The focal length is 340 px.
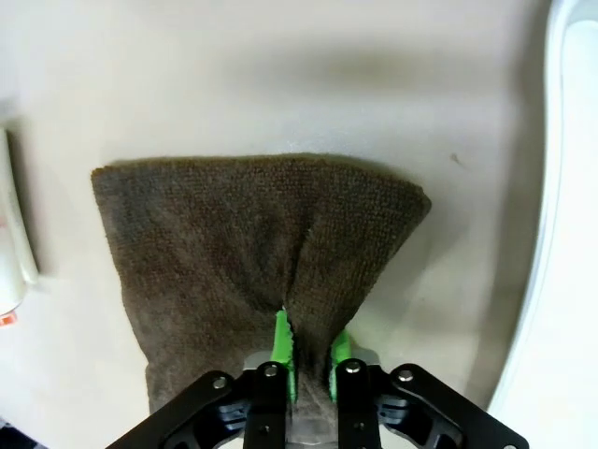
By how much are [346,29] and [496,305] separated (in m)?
0.14

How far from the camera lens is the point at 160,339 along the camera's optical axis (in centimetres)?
16.5

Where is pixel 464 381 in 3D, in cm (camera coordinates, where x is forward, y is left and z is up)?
(15.5, -8.9, -8.0)

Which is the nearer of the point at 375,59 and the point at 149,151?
the point at 375,59

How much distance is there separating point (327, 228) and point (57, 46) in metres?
0.17

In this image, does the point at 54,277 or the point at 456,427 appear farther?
the point at 54,277

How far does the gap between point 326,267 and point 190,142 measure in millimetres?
78

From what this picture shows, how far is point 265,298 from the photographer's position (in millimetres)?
145

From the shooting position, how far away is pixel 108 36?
12.7cm

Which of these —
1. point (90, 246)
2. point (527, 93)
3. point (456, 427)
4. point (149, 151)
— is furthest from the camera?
point (90, 246)

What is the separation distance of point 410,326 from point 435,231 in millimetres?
48

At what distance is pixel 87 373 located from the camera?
8.65 inches

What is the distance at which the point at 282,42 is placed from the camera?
11.8 centimetres

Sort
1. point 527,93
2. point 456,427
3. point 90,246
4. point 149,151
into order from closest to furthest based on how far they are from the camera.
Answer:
point 456,427
point 527,93
point 149,151
point 90,246

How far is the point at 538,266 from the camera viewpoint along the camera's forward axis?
124 mm

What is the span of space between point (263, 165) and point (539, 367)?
6.92 inches

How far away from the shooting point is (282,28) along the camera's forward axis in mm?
116

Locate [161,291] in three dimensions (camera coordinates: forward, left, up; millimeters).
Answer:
(156, 67, -30)

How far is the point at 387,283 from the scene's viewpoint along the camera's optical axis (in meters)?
0.14

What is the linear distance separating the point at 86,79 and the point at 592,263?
0.870ft

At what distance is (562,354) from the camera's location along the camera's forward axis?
0.14 m

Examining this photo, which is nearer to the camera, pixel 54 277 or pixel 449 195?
pixel 449 195

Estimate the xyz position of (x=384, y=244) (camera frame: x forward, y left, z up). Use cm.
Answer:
(12.3, -3.2, -0.5)
